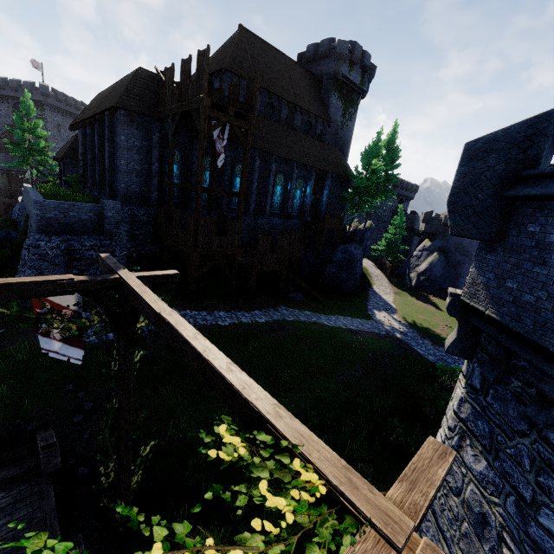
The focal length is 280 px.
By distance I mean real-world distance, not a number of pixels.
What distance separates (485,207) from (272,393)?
12.0 metres

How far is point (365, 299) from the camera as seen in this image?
110ft

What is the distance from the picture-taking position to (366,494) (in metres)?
2.09

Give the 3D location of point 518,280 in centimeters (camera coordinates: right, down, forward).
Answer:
(406, 5, 467)

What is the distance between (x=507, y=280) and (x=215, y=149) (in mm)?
17755

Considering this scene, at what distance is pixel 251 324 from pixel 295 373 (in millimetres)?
3860

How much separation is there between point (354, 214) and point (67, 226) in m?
28.1

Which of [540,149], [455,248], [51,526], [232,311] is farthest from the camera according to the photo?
[455,248]

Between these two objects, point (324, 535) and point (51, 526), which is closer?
point (324, 535)

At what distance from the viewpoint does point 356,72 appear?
112 feet

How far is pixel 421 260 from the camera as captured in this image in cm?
4322

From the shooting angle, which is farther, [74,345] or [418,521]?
[74,345]

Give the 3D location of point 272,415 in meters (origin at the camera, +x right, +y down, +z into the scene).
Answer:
(-0.05, 1.36, 2.71)

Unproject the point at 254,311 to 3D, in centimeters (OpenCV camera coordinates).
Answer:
(-150, 233, 1886)

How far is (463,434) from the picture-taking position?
600 cm

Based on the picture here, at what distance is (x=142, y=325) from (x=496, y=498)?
8045 mm

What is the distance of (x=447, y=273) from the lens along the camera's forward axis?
131 ft

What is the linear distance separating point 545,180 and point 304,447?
5.40 metres

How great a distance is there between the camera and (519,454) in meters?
4.68

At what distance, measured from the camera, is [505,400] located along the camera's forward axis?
5.10 m

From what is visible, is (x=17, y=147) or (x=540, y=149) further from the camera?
(x=17, y=147)

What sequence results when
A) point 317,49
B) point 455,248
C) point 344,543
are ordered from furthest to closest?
point 455,248 > point 317,49 > point 344,543

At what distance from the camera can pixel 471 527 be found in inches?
214
